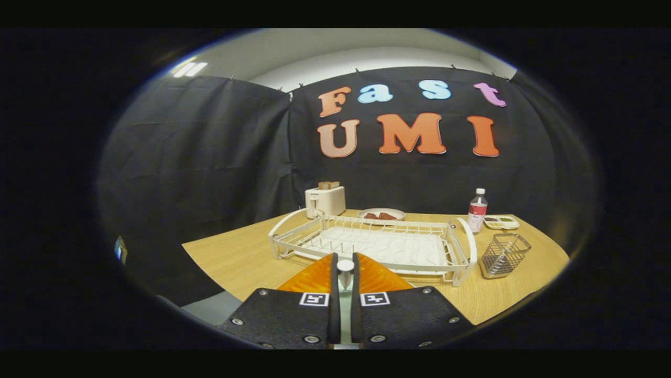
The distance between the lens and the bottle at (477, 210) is 405 mm.
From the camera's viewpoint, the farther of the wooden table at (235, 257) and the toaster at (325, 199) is the toaster.
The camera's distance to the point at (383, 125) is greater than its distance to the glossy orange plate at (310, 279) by 717 mm.
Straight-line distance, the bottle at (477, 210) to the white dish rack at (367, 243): 370 mm.
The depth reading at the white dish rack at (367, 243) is 451 mm.
